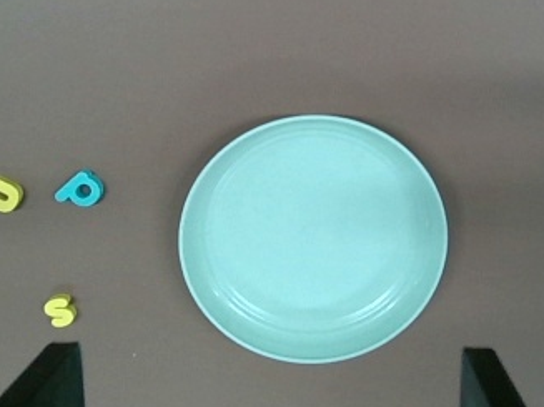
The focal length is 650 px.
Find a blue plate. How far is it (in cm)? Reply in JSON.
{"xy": [313, 233], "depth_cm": 49.5}
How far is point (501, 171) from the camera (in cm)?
49.0
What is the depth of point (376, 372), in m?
0.530
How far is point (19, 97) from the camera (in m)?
0.465
